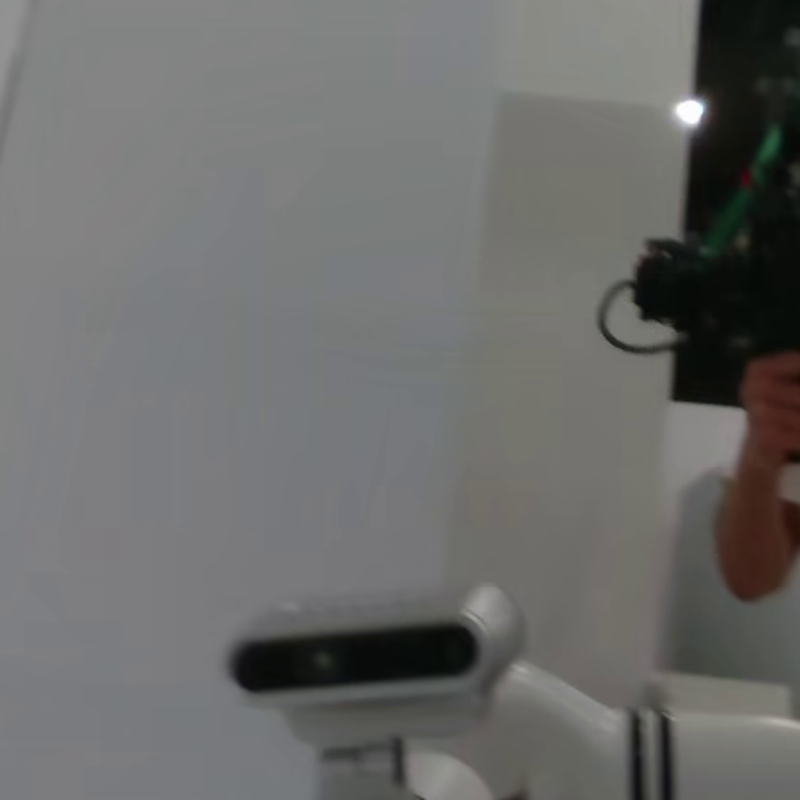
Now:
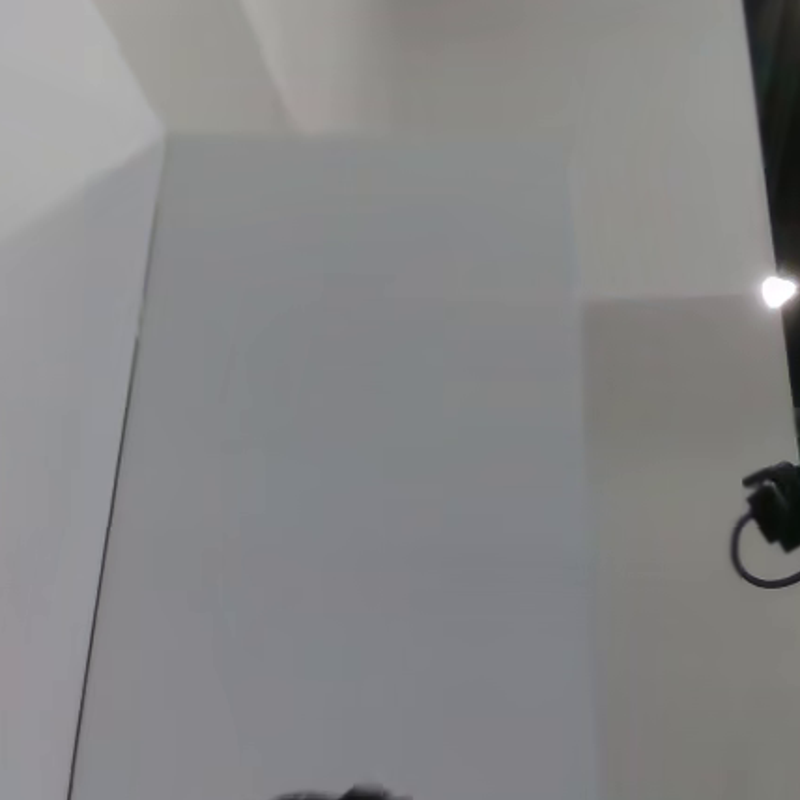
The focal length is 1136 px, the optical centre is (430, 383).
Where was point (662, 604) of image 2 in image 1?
[522, 403]
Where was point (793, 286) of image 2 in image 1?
[703, 108]
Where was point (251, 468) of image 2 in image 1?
[129, 210]
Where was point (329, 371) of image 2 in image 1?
[225, 119]
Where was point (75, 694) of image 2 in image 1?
out of view
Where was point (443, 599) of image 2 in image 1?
[315, 372]
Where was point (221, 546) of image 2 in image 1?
[90, 287]
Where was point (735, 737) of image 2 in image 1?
[567, 532]
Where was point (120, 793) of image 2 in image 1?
out of view
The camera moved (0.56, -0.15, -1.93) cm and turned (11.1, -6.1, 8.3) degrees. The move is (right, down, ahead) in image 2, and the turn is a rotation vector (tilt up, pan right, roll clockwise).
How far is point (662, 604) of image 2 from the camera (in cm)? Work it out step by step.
Match in image 1: (522, 403)
Lens distortion: small
Without the rotation = (522, 403) rotated by (-11.1, 6.1, -8.3) degrees = (667, 605)
Parallax in x = 667 - 662 = 5 px, too small to triangulate
Estimated depth: about 176.8 cm
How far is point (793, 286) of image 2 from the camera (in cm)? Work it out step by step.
Match in image 1: (703, 108)
Lens distortion: small
Without the rotation = (703, 108) rotated by (-11.1, 6.1, -8.3) degrees = (797, 283)
Parallax in x = 797 - 793 = 4 px, too small to triangulate
Estimated depth: about 537.2 cm
